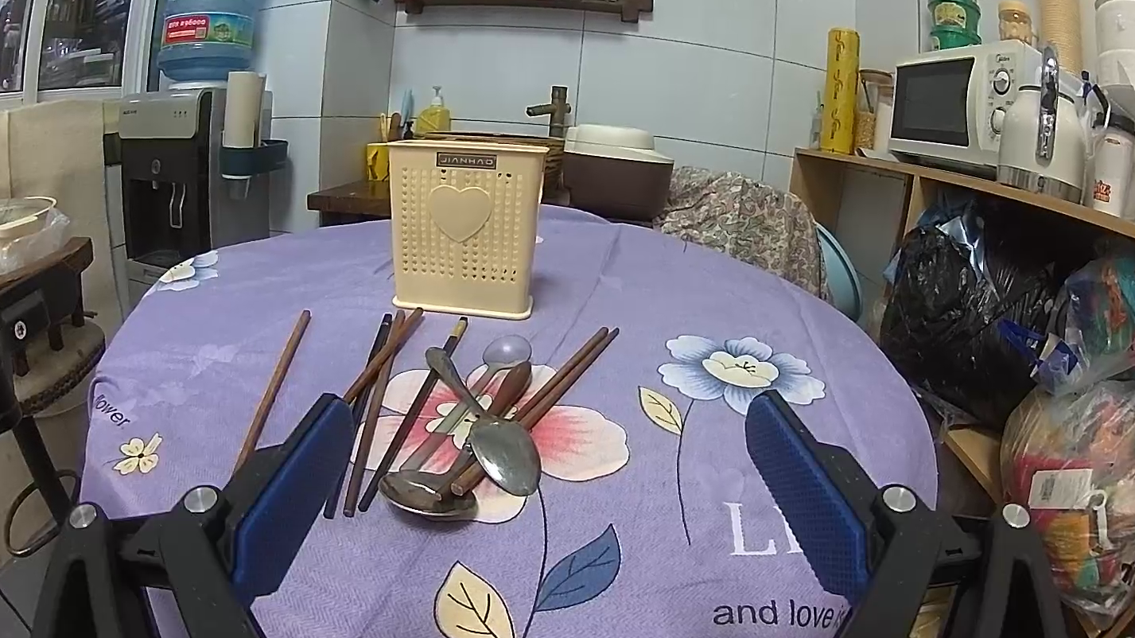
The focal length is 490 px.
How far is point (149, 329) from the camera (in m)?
0.33
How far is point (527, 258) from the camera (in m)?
0.44
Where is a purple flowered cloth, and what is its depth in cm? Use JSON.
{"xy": [637, 616], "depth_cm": 15.6}
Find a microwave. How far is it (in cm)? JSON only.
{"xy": [955, 95], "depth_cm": 69.5}
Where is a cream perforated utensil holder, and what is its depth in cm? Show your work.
Location: (465, 199)
Edge pixels: (392, 223), (536, 232)
Size in pixels = √((536 − 392)² + (232 − 223)²) = 144 px
True size ≈ 13.2 cm
Depth = focal length × true size / size in pixels = 490 × 13.2 / 144 = 44.9 cm
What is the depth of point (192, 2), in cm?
77.6
